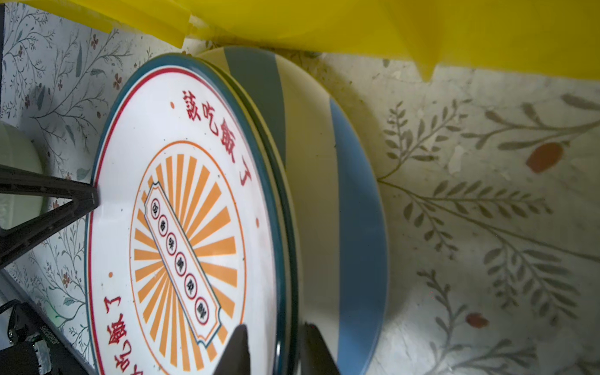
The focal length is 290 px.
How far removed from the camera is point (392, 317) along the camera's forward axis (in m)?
0.133

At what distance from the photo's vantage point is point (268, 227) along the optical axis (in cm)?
9.7

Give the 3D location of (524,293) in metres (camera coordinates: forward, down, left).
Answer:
(0.111, 0.034, -0.078)

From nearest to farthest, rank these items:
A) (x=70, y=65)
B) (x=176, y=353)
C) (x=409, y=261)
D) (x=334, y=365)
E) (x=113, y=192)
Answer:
(x=334, y=365), (x=409, y=261), (x=176, y=353), (x=113, y=192), (x=70, y=65)

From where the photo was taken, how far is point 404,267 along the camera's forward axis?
0.427 feet

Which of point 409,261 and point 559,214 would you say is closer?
point 559,214

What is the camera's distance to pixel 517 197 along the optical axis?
111 mm

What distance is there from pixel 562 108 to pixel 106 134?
0.233 metres

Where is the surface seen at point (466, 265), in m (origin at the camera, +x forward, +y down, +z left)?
(0.119, 0.028, -0.063)

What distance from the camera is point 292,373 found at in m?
0.092

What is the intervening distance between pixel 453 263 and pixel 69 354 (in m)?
0.383

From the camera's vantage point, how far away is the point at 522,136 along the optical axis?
109mm

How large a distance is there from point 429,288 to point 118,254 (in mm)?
195

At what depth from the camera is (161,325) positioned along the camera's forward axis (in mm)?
169

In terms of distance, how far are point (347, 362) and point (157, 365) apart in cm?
11.5

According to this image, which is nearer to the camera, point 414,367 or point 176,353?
point 414,367

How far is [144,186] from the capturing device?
18.2cm

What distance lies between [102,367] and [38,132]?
0.310 metres

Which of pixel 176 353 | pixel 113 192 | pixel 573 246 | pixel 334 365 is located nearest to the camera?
pixel 334 365

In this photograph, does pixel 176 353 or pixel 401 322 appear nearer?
pixel 401 322

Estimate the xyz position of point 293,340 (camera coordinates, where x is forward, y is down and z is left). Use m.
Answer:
(0.091, 0.044, 0.003)

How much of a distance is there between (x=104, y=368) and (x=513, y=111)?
0.841 ft

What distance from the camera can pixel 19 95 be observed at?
0.376 m
